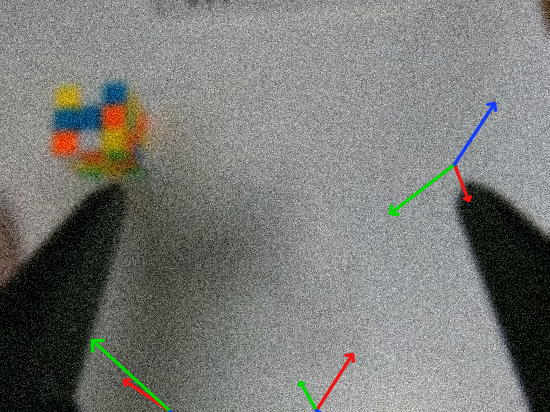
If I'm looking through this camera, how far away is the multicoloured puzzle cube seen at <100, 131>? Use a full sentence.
The estimated depth of the multicoloured puzzle cube seen at <100, 131> from the camera is 0.309 meters.
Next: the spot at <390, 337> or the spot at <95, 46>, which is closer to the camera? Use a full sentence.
Of the two, the spot at <390, 337> and the spot at <95, 46>, the one nearest the camera is the spot at <390, 337>.
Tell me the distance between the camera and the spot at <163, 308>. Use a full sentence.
The depth of the spot at <163, 308> is 0.336 meters.
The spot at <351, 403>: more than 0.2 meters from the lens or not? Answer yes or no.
yes
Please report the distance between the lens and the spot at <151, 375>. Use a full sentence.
From the viewpoint of this photo, the spot at <151, 375> is 0.323 meters away.
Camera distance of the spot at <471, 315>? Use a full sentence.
The distance from the camera to the spot at <471, 315> is 0.336 meters.
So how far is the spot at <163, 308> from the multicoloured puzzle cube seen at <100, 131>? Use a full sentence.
Measured in 3D, the distance from the spot at <163, 308> to the multicoloured puzzle cube seen at <100, 131> is 0.144 meters.
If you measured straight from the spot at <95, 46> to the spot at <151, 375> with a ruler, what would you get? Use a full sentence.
Measured in 3D, the distance from the spot at <95, 46> to the spot at <151, 375> is 0.294 meters.
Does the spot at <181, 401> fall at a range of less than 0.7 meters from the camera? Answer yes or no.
yes
